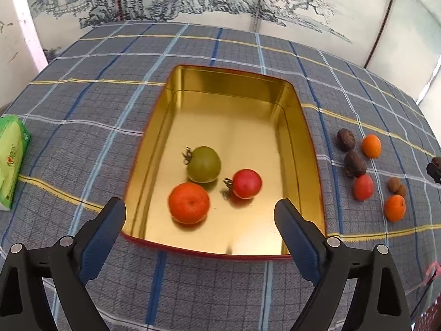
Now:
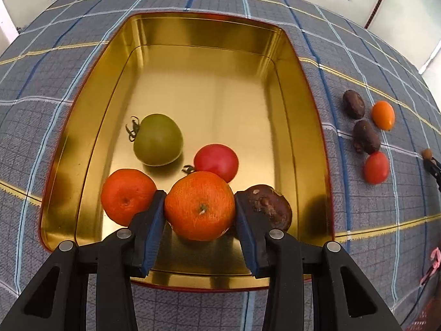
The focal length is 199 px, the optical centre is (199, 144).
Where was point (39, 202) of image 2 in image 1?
[97, 208]
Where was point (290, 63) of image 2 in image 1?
[295, 109]
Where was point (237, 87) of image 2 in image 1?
[255, 128]
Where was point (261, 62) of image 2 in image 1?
[273, 109]
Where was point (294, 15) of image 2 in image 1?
[300, 63]
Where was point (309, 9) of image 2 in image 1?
[314, 56]
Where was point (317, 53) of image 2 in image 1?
[318, 99]
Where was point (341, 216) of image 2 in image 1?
[334, 222]
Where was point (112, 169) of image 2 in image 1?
[164, 185]
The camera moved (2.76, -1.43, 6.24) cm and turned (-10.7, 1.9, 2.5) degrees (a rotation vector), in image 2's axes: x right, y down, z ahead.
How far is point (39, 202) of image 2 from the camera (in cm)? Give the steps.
In image 1: (97, 208)
Lens distortion: too large to triangulate
Depth ≈ 13.2 cm
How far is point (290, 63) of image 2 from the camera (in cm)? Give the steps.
In image 1: (295, 109)
Lens distortion: too large to triangulate
Depth ≈ 17.0 cm
